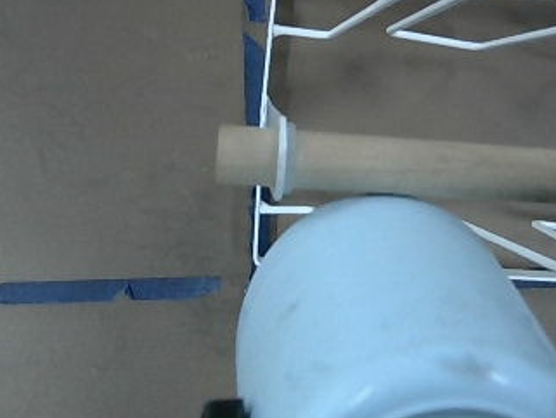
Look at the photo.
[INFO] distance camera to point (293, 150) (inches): 8
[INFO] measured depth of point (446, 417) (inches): 5
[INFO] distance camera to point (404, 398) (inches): 5
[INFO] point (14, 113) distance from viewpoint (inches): 14
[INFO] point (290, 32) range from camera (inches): 14
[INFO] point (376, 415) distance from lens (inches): 5
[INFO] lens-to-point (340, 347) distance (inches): 5
